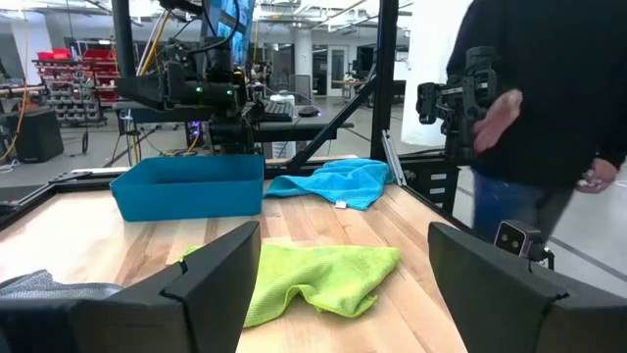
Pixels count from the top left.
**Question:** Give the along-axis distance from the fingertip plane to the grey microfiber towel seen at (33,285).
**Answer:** 7.1 in.

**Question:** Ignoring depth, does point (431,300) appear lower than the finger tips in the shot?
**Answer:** Yes.

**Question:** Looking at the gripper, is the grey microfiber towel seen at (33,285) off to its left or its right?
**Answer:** Left.

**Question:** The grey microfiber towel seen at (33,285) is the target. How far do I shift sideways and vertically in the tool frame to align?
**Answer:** Left by 12.4 in and down by 6.6 in.

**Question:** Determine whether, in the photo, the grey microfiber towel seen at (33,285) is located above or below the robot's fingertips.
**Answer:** Below.

